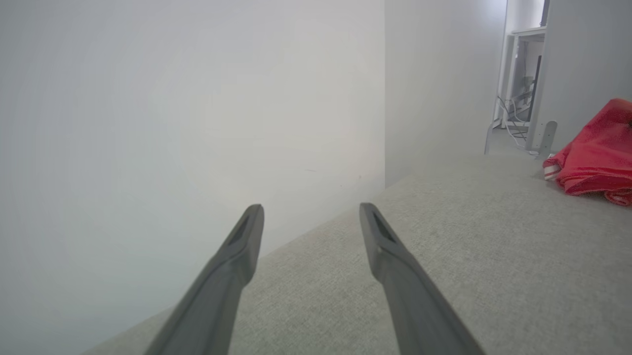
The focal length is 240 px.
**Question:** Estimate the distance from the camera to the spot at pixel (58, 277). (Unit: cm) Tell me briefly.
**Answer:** It's roughly 25.7 cm from the lens.

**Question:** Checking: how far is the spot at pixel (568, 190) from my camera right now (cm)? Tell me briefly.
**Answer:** The camera is 28.3 cm from the spot at pixel (568, 190).

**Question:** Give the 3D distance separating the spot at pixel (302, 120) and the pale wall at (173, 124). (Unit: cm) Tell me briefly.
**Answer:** Just about 20.3 cm.

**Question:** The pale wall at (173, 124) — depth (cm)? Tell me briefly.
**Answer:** I'd estimate 30.2 cm.

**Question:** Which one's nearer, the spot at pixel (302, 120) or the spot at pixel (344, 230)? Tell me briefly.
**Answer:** The spot at pixel (344, 230) is closer to the camera.

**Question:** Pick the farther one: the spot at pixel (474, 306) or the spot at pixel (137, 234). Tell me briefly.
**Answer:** The spot at pixel (137, 234), by depth.

